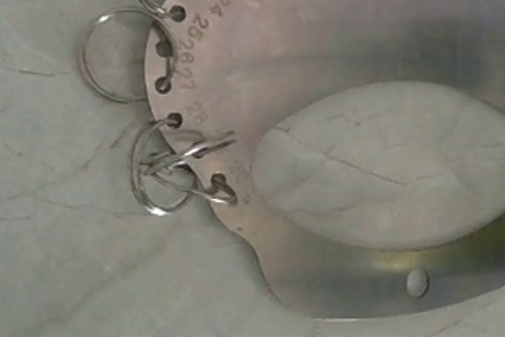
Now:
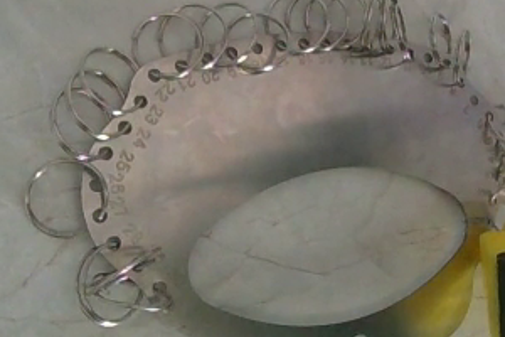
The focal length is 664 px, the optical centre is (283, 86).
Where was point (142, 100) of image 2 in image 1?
out of view
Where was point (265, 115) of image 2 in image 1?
out of view
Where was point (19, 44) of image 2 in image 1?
out of view
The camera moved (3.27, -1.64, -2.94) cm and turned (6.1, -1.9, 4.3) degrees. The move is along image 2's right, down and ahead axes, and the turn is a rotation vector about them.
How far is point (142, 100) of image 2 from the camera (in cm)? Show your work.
In image 1: out of view, so can't triangulate
Depth ≈ 20.8 cm
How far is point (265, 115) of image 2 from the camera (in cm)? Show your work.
In image 1: out of view, so can't triangulate
Depth ≈ 22.8 cm
